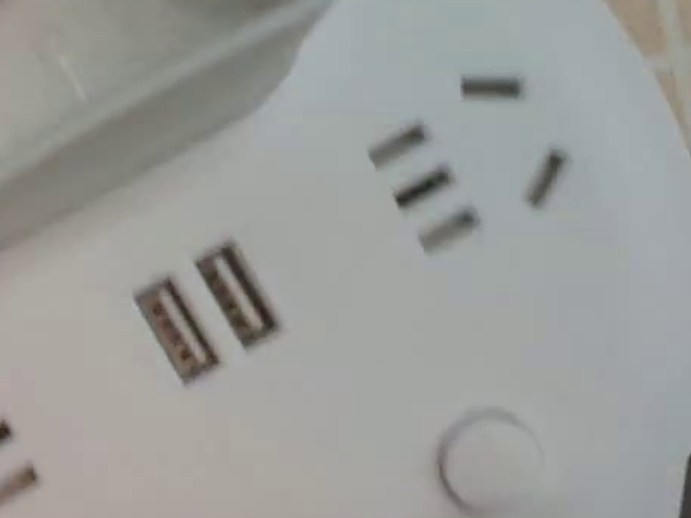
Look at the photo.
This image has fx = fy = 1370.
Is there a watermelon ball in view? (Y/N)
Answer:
N
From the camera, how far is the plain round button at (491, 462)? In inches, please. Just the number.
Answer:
6.4
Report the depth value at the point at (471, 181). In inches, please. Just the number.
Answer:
6.6
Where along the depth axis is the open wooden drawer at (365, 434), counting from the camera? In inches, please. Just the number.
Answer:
Not found
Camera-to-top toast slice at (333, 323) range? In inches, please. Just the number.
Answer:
Top toast slice not visible
